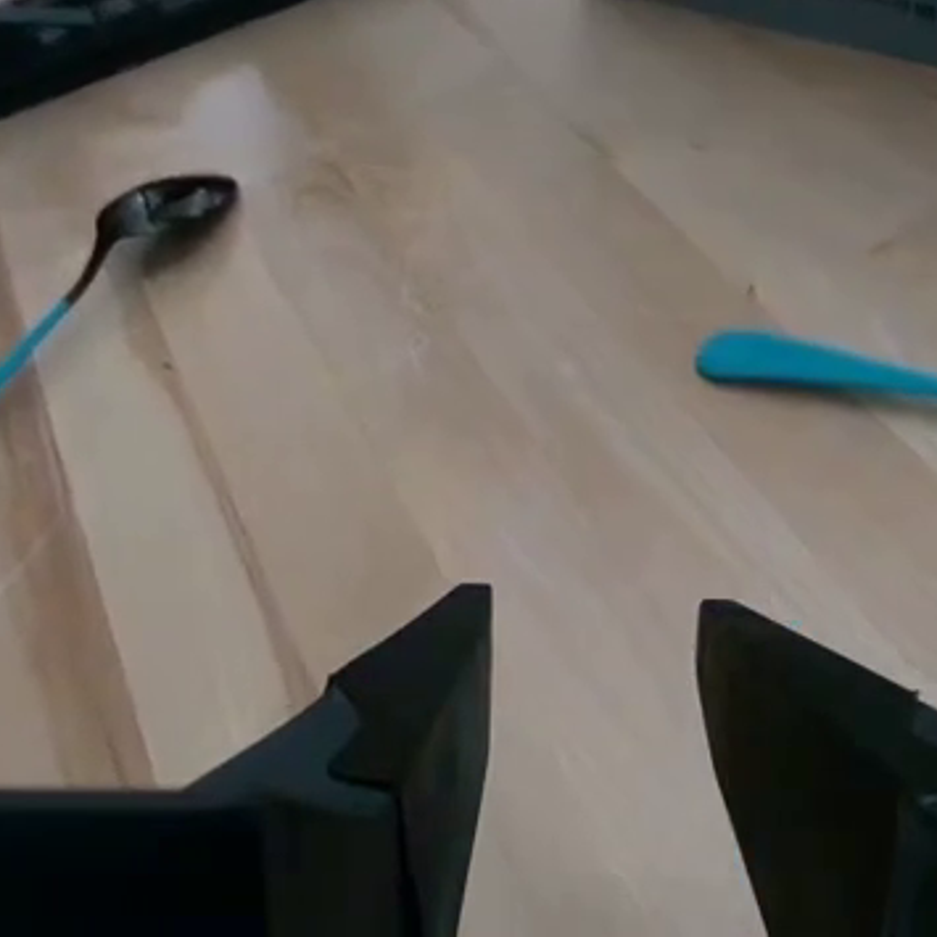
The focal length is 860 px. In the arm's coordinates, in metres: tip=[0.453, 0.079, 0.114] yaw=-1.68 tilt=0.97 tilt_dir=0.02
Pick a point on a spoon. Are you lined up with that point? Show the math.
Spoon: pixel (175, 209)
Spot straight below the gripper: (657, 820)
Offset right in the picture ≈ -0.170 m
Offset up in the picture ≈ 0.233 m
Picture right, in the arm's axes = (cos(yaw), sin(yaw)) = (cos(-1.68), sin(-1.68)) = (-0.109, -0.994)
Picture up, in the arm's axes = (-sin(yaw), cos(yaw)) = (0.994, -0.109)
Move = offset right × picture right + offset up × picture up = -0.170 × (-0.109, -0.994) + 0.233 × (0.994, -0.109) = (0.250, 0.144) m
Goal = tip + move = (0.453, 0.079) + (0.250, 0.144) = (0.703, 0.223) m
Distance to move = √(0.250² + 0.144²) = 0.289 m
Lined up (within 0.02 m)? 0.289 ≥ 0.02, so no
